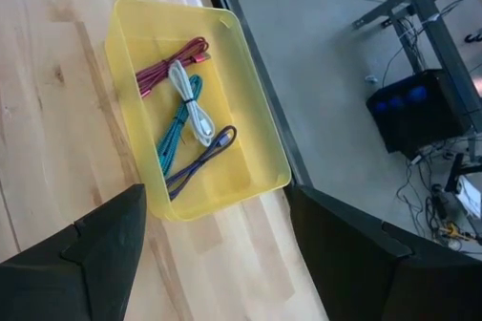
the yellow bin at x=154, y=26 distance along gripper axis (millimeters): 343
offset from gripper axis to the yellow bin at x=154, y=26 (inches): left: 2.6, then up: 2.5
